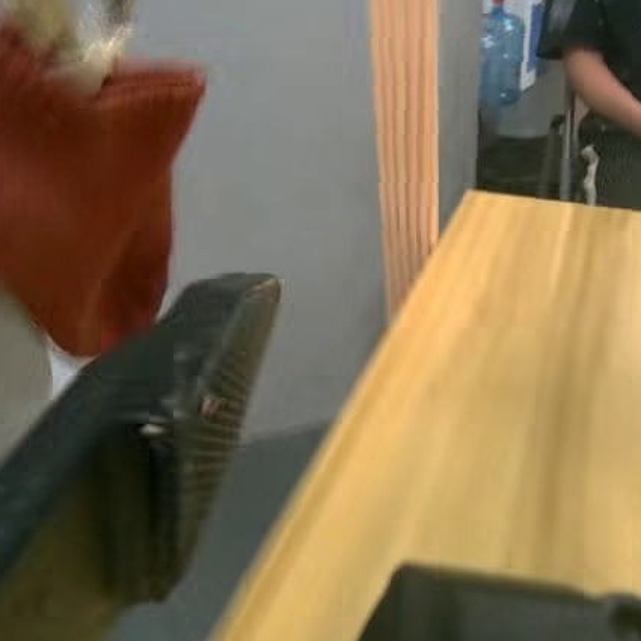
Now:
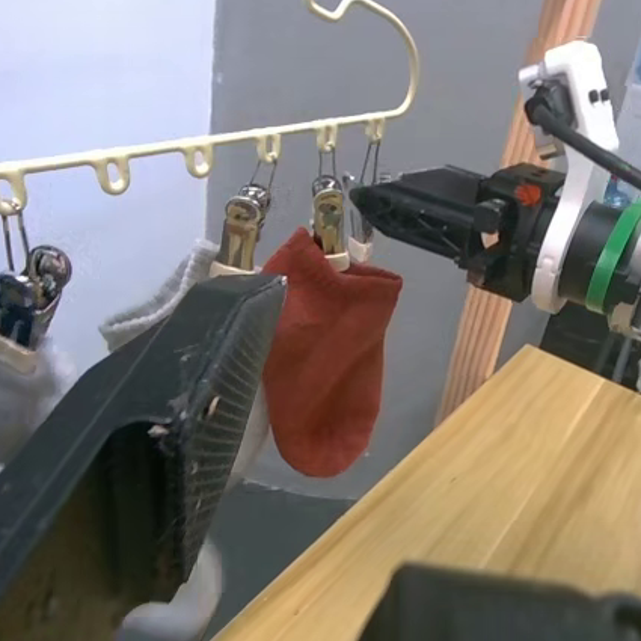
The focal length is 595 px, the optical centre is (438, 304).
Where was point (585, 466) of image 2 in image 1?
[589, 315]
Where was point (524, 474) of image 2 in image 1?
[518, 350]
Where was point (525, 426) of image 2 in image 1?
[499, 290]
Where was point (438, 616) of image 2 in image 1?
on the gripper
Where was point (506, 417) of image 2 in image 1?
[472, 287]
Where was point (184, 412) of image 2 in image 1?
on the gripper
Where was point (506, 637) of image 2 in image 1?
on the gripper
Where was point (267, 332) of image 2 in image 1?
on the gripper
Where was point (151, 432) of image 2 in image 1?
on the gripper
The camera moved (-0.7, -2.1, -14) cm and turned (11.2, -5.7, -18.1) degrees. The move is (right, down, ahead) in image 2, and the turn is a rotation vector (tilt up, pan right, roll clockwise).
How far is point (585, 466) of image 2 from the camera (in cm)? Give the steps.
In image 1: (589, 315)
Lens distortion: small
Without the rotation = (589, 315) rotated by (-11.2, 5.7, 18.1) degrees = (628, 493)
Shift in x = 628 − 585 = 43 px
Pixels from centre = 628 − 438 = 190 px
Depth = (focal length × move right − pixels from centre × move ahead) / shift = (595 × (-0.7) − 190 × (-14)) / 43 = (-416.5 − (-2660)) / 43 = 2243.5 / 43 = 52.2 cm
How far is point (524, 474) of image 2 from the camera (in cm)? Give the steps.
In image 1: (518, 350)
Lens distortion: small
Without the rotation = (518, 350) rotated by (-11.2, 5.7, 18.1) degrees = (544, 504)
Shift in y = 504 − 474 = 30 px
Pixels from centre = 504 − 304 = 200 px
Depth = (focal length × move down − pixels from centre × move ahead) / shift = (595 × (-2.1) − 200 × (-14)) / 30 = (-1249.5 − (-2800)) / 30 = 1550.5 / 30 = 51.7 cm
